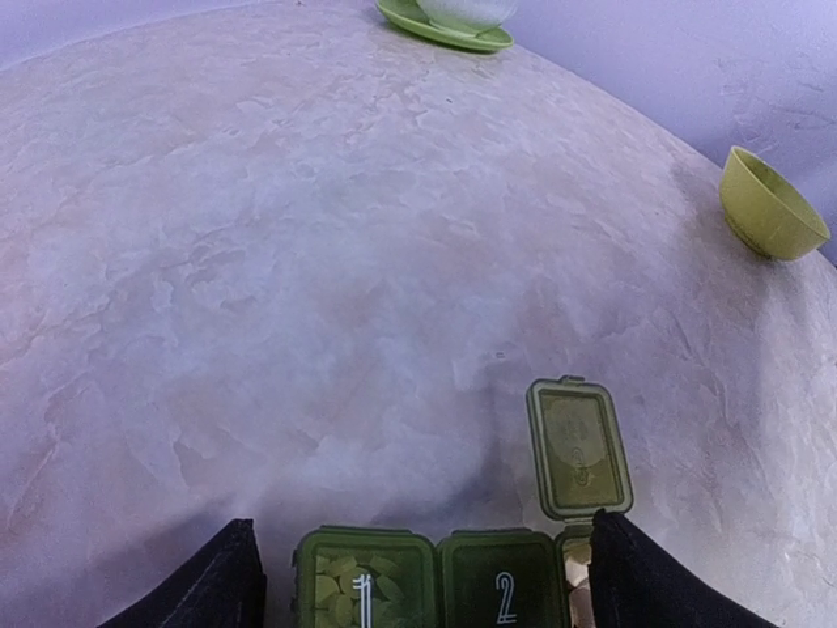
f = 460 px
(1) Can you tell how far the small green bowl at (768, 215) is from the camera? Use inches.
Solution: around 10.6 inches
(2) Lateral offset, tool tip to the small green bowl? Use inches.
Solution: 10.2 inches right
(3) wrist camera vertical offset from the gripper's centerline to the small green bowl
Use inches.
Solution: 1.4 inches up
